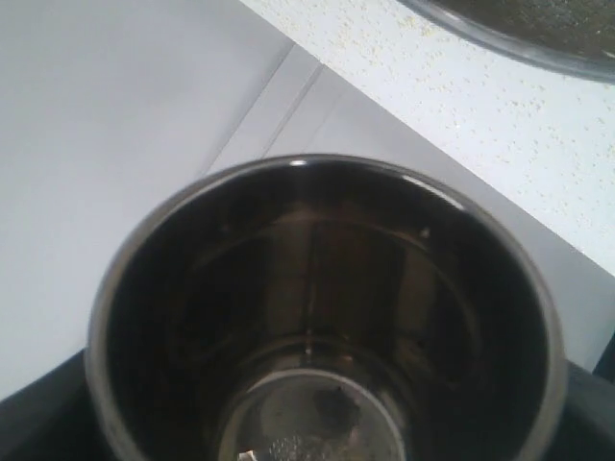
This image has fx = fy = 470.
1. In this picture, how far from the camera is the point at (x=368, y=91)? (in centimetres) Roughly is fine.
42 cm
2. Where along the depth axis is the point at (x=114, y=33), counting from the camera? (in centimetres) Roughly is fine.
75 cm
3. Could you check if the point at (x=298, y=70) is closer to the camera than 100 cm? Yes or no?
Yes
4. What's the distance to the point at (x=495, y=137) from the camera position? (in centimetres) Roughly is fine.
36 cm
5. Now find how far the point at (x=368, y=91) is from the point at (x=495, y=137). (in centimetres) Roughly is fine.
12 cm
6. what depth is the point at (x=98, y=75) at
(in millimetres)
745 mm
